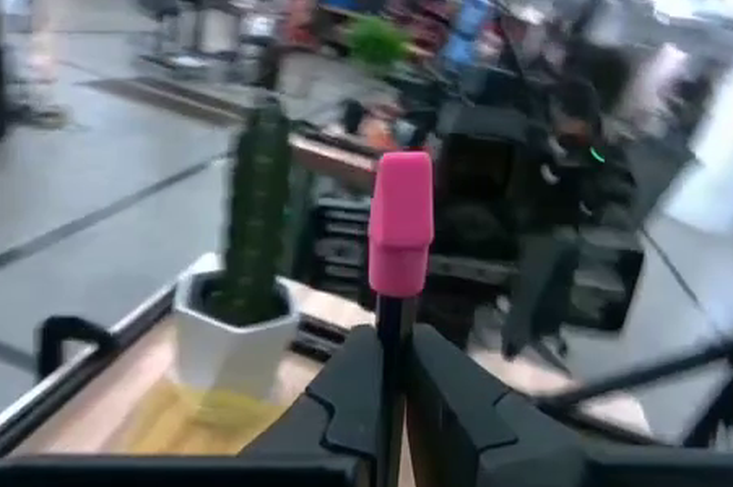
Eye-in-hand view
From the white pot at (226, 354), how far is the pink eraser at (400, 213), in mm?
approximately 476 millimetres
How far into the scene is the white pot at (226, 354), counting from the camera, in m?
approximately 0.537 metres
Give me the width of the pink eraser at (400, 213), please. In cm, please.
approximately 1.1 centimetres
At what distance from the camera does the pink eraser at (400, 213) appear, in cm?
approximately 9.2 centimetres
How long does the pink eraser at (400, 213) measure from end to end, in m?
approximately 0.025 metres
